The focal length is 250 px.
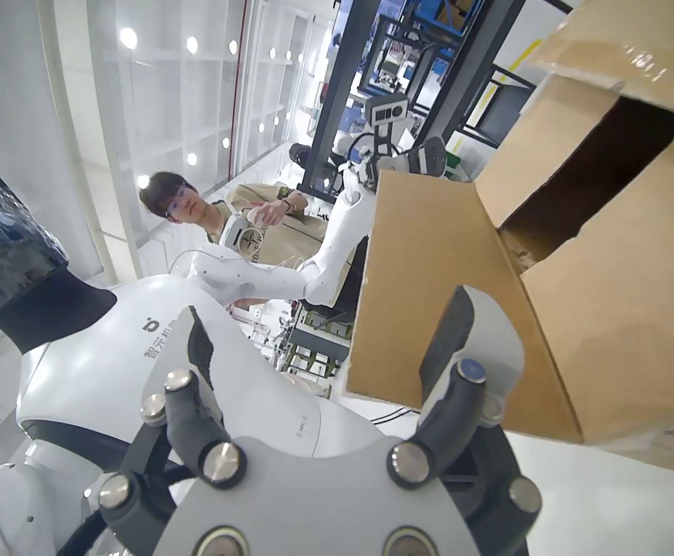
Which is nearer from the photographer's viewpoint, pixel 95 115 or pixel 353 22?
pixel 353 22

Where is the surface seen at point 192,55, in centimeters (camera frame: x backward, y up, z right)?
(-343.7, 329.6, -203.2)

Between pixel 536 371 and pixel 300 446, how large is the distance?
41.2 cm

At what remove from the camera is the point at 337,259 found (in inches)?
24.98

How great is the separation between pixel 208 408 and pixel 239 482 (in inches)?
1.04

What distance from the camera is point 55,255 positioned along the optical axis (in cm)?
33.5

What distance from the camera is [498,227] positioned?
22.6cm

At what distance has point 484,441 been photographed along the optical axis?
0.072 metres

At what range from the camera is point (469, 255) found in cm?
20.6

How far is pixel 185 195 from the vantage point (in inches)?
40.12

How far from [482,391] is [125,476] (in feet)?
0.318

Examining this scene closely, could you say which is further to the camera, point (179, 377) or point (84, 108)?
point (84, 108)

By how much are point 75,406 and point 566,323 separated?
46.9 centimetres

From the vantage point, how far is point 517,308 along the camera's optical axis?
0.172 m

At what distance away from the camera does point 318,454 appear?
44.6 cm

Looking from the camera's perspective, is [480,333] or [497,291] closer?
[480,333]

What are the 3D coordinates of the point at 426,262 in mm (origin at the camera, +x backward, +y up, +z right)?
(-198, 12, 74)
